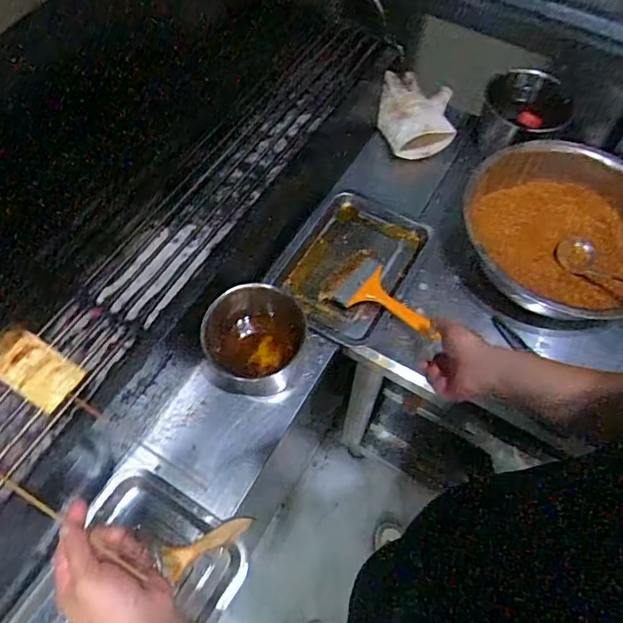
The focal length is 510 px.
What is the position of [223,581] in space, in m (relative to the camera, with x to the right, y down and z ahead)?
(-0.107, 0.326, 0.621)

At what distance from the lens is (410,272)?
0.832 m

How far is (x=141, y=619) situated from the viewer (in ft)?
1.388

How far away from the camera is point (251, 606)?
4.177ft

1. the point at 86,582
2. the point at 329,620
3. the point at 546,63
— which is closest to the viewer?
the point at 86,582

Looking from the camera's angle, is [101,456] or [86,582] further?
[101,456]

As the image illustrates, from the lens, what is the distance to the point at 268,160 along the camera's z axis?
0.825 metres

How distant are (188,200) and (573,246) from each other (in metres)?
0.615

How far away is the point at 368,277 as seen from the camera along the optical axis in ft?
2.548

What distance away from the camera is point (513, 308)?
822 mm

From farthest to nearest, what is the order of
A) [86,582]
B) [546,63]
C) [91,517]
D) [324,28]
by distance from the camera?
[546,63] > [324,28] > [91,517] > [86,582]

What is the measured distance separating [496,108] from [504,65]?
73mm

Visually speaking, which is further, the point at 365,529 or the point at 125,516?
the point at 365,529

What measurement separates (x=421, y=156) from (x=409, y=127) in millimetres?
60

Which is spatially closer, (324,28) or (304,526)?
(324,28)

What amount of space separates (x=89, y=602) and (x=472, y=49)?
984mm

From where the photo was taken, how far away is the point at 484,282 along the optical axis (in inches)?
33.03

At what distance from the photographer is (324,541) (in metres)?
1.360

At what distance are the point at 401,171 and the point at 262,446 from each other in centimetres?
56.7

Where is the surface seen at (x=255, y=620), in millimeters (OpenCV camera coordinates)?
(-137, 757, 1261)

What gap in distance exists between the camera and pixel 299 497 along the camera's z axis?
54.90 inches

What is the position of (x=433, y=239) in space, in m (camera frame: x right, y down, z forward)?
(0.205, -0.122, 0.864)

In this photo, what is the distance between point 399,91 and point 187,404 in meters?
0.693
